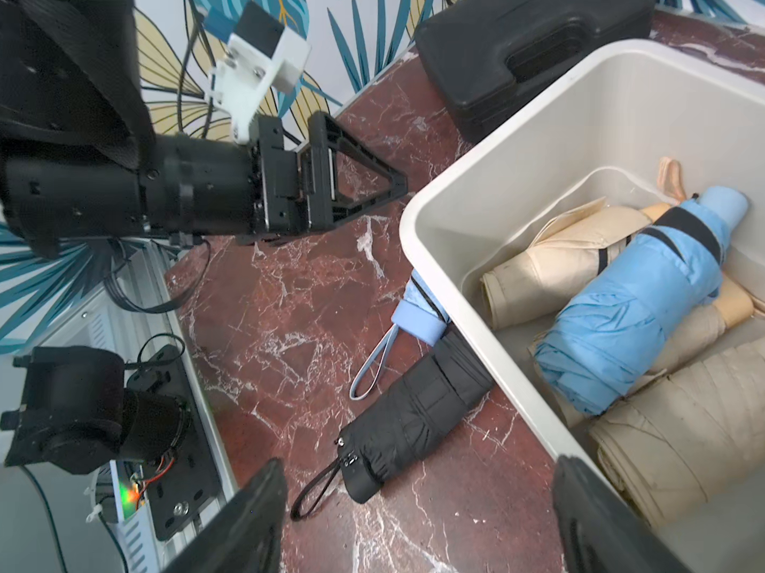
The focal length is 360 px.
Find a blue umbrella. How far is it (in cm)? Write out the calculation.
Location: (634, 309)
Endpoints: (556, 391), (743, 194)
Size in the image = √((743 − 556)² + (391 − 194)²) = 272 px
True size ≈ 17.2 cm
Depth = focal length × true size / size in the image = 360 × 17.2 / 272 = 22.8 cm
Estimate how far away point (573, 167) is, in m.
0.312
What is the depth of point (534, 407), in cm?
17.2
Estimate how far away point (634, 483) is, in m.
0.226
